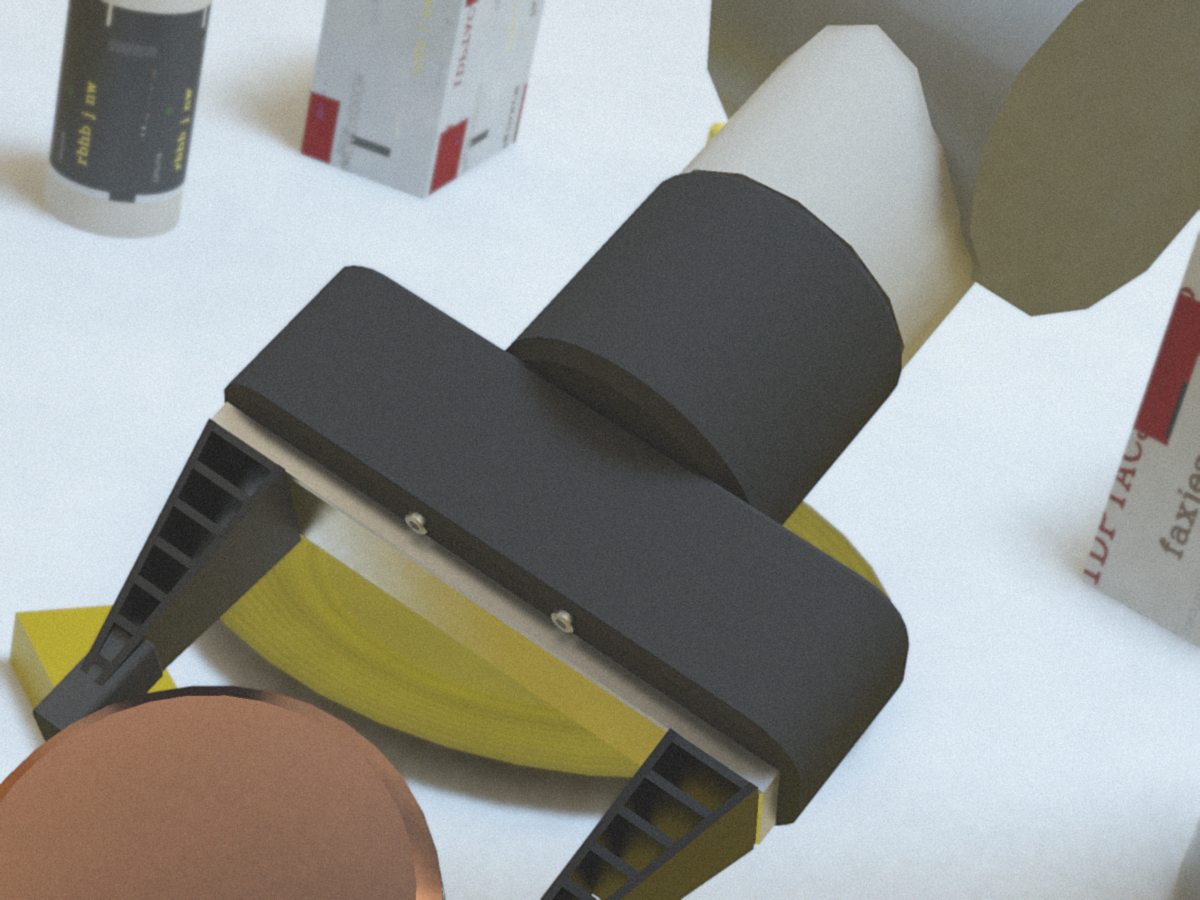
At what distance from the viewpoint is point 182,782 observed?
462 millimetres

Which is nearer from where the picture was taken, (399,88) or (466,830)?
(466,830)

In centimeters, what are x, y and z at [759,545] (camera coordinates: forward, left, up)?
(48.2, -2.9, -1.7)

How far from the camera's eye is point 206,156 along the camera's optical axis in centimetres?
110.7

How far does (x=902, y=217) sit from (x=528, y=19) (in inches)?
25.91

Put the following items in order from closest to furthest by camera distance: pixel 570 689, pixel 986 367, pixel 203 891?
1. pixel 203 891
2. pixel 570 689
3. pixel 986 367

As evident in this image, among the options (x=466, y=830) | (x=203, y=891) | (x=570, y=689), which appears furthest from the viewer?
(x=466, y=830)

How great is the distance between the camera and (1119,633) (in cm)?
90.7

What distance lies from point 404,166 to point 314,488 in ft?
2.052

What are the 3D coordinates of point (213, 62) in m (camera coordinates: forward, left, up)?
(1.204, 0.173, 0.174)

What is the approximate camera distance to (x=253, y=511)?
0.498 meters

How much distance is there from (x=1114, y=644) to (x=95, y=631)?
349 millimetres

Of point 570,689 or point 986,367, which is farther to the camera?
point 986,367

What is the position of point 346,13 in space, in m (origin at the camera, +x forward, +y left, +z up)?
(1.097, 0.104, 0.178)

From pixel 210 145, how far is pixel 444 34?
0.113 m

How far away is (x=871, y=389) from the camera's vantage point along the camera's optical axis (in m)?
0.515

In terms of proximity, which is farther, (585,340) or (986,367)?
(986,367)

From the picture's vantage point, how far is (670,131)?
49.16 inches

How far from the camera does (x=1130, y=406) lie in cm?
107.8

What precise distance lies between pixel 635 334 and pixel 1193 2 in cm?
13.5

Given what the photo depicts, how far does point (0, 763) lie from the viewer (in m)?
0.713

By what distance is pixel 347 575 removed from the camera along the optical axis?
32.58 inches

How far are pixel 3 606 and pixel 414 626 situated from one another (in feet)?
0.398
